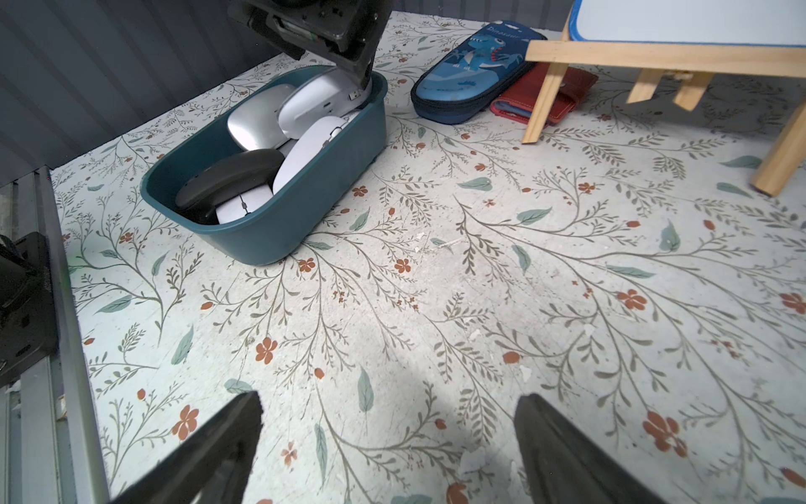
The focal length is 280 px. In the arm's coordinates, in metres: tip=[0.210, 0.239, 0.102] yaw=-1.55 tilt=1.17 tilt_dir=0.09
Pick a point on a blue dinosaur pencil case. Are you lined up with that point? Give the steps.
Blue dinosaur pencil case: at (471, 74)
Going straight down, the gripper lands at: (414, 449)
Gap right in the image ~ 0.089 m
Gap up in the image ~ 0.352 m
Image right, in the arm's axes = (cos(yaw), sin(yaw)) = (cos(-1.55), sin(-1.55)) = (0.021, -1.000)
Image up, in the arm's axes = (-sin(yaw), cos(yaw)) = (1.000, 0.021)
Move = gap right * image right + gap up * image up = 0.089 * (0.021, -1.000) + 0.352 * (1.000, 0.021) = (0.354, -0.082) m
Goal = tip + move = (0.210, 0.239) + (0.354, -0.082) = (0.564, 0.157) m
Distance to move = sqrt(0.354**2 + (-0.082)**2) = 0.363 m
Lined up (within 0.02 m)? 0.363 >= 0.02, so no
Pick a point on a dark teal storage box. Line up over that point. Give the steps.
Dark teal storage box: at (305, 205)
Going straight down, the gripper lands at: (414, 449)
Gap right in the image ~ -0.085 m
Gap up in the image ~ 0.163 m
Image right, in the arm's axes = (cos(yaw), sin(yaw)) = (cos(-1.55), sin(-1.55)) = (0.021, -1.000)
Image up, in the arm's axes = (-sin(yaw), cos(yaw)) = (1.000, 0.021)
Move = gap right * image right + gap up * image up = -0.085 * (0.021, -1.000) + 0.163 * (1.000, 0.021) = (0.161, 0.088) m
Goal = tip + move = (0.210, 0.239) + (0.161, 0.088) = (0.371, 0.327) m
Distance to move = sqrt(0.161**2 + 0.088**2) = 0.183 m
Lined up before the move (within 0.02 m)? 0.183 >= 0.02, so no
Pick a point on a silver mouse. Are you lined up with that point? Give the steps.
Silver mouse: at (319, 105)
Going straight down, the gripper lands at: (414, 449)
Gap right in the image ~ -0.079 m
Gap up in the image ~ 0.262 m
Image right, in the arm's axes = (cos(yaw), sin(yaw)) = (cos(-1.55), sin(-1.55)) = (0.021, -1.000)
Image up, in the arm's axes = (-sin(yaw), cos(yaw)) = (1.000, 0.021)
Move = gap right * image right + gap up * image up = -0.079 * (0.021, -1.000) + 0.262 * (1.000, 0.021) = (0.260, 0.085) m
Goal = tip + move = (0.210, 0.239) + (0.260, 0.085) = (0.470, 0.324) m
Distance to move = sqrt(0.260**2 + 0.085**2) = 0.274 m
Lined up (within 0.02 m)? 0.274 >= 0.02, so no
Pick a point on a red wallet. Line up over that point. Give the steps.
Red wallet: at (568, 96)
Going straight down, the gripper lands at: (414, 449)
Gap right in the image ~ 0.191 m
Gap up in the image ~ 0.310 m
Image right, in the arm's axes = (cos(yaw), sin(yaw)) = (cos(-1.55), sin(-1.55)) = (0.021, -1.000)
Image up, in the arm's axes = (-sin(yaw), cos(yaw)) = (1.000, 0.021)
Move = gap right * image right + gap up * image up = 0.191 * (0.021, -1.000) + 0.310 * (1.000, 0.021) = (0.314, -0.184) m
Goal = tip + move = (0.210, 0.239) + (0.314, -0.184) = (0.524, 0.055) m
Distance to move = sqrt(0.314**2 + (-0.184)**2) = 0.364 m
Lined up before the move (within 0.02 m)? 0.364 >= 0.02, so no
